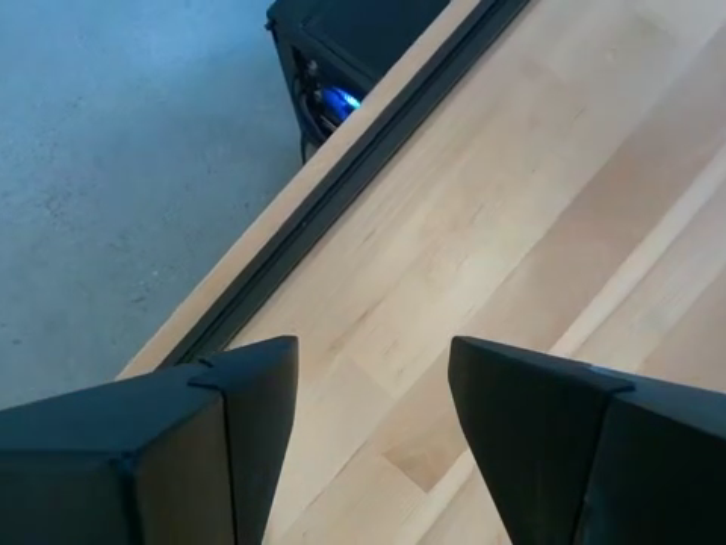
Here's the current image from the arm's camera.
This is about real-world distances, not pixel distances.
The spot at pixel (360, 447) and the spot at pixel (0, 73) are 57.0 inches apart.
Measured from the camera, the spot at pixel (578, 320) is 11.9 inches away.
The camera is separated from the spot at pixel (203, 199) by 45.5 inches.
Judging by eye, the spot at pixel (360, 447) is 11.4 inches from the camera.
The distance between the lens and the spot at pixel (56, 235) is 45.1 inches.
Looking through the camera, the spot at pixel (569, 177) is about 12.3 inches away.
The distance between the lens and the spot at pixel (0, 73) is 47.3 inches.
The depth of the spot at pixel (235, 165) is 46.0 inches.
